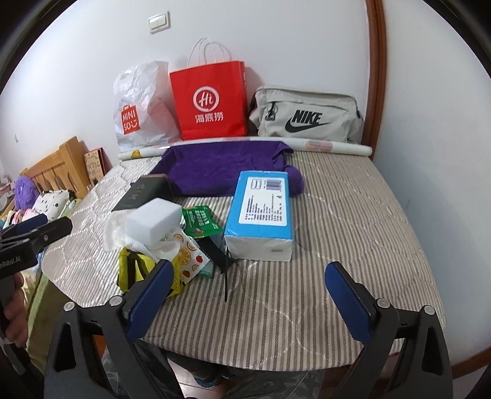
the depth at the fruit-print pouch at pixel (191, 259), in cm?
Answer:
approx. 24.7 centimeters
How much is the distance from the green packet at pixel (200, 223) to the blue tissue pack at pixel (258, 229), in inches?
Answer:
approx. 4.2 inches
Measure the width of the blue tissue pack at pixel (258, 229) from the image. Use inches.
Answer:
approx. 3.4 inches
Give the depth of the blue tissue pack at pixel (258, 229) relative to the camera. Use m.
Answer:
approx. 0.243 meters
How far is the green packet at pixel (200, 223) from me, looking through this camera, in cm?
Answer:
approx. 29.8 centimeters
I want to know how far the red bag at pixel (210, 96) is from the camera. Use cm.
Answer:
approx. 50.9 centimeters
